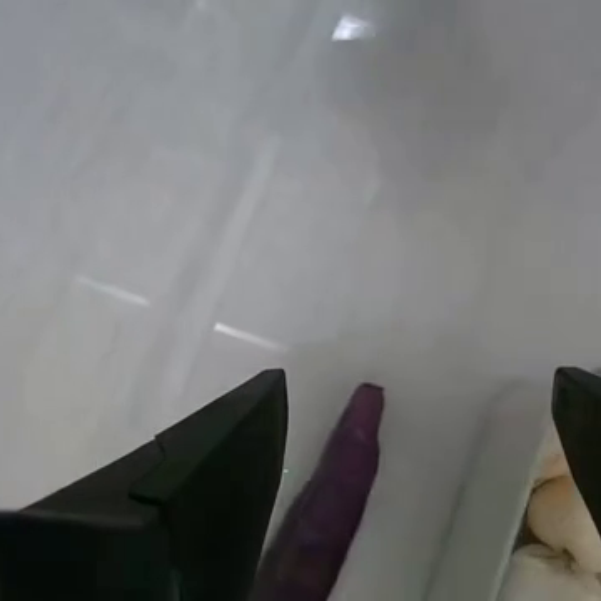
How far must the arm move sideways so the gripper is aligned with the long dark purple eggplant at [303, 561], in mm? Use signs: + is left. Answer: 36
how much further forward from fingertips to the long dark purple eggplant
Report lengths in mm. Answer: 65
